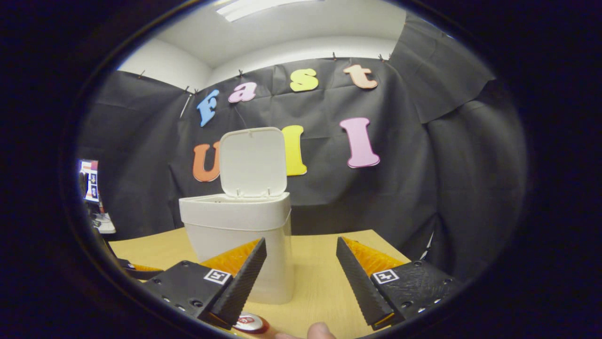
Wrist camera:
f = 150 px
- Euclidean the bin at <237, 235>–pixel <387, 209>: 719mm
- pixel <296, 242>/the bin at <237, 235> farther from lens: pixel <296, 242>
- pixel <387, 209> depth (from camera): 665mm
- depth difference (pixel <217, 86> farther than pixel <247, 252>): 874mm
